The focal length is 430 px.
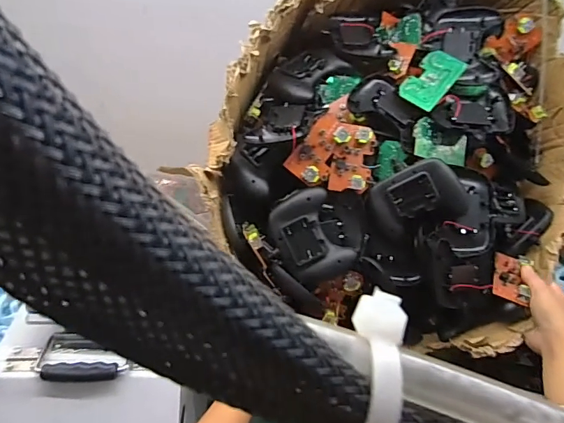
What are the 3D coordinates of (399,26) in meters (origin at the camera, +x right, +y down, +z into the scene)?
(0.179, -0.283, 0.662)

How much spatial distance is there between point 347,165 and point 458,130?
159mm

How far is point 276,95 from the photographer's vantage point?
631 millimetres

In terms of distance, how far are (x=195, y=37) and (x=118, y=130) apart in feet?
2.11

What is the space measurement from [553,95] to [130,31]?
6.130ft

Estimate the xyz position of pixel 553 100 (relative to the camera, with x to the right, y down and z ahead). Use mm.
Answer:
(446, -183, 713)

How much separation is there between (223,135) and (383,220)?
0.25m

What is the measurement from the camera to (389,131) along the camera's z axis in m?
0.60

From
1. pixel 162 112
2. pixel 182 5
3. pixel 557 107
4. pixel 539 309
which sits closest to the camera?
pixel 539 309

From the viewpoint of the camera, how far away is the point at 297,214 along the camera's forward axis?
0.58m

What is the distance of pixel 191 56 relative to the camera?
2066 millimetres

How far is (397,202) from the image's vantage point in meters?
0.59

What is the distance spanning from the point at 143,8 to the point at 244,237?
178.8 cm

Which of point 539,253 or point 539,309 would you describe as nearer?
point 539,309

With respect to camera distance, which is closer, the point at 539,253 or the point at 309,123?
the point at 309,123

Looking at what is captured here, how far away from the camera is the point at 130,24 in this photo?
2020 mm

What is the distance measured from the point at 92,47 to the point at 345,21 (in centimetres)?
181.2

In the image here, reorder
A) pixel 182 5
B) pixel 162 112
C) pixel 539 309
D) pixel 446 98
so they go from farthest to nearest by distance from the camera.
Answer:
pixel 162 112 → pixel 182 5 → pixel 446 98 → pixel 539 309

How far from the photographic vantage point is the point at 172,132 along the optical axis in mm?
2262

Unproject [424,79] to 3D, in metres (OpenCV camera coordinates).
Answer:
(0.199, -0.185, 0.609)

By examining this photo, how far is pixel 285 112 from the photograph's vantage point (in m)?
0.61

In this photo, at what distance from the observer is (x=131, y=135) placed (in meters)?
2.31

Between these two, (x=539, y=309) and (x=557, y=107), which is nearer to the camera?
(x=539, y=309)
